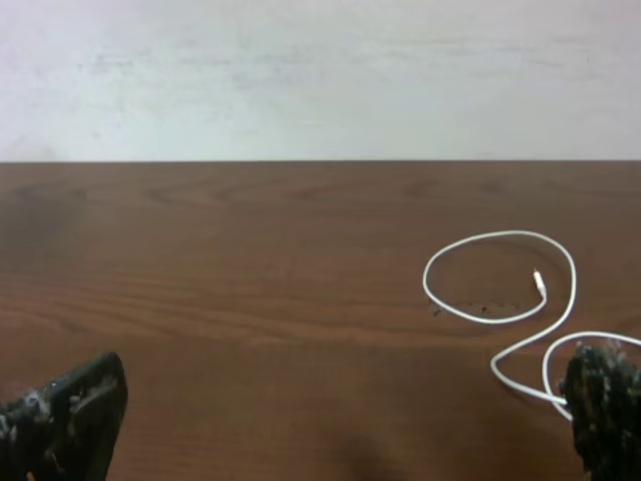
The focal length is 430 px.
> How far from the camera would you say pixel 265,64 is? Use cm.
56.6 cm.
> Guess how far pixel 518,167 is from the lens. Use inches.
21.8 in.
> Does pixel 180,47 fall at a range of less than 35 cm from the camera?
No.
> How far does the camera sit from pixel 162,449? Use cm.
26.6 cm.
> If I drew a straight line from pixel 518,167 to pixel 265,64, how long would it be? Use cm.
35.7 cm.
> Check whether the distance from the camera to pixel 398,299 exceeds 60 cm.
No.
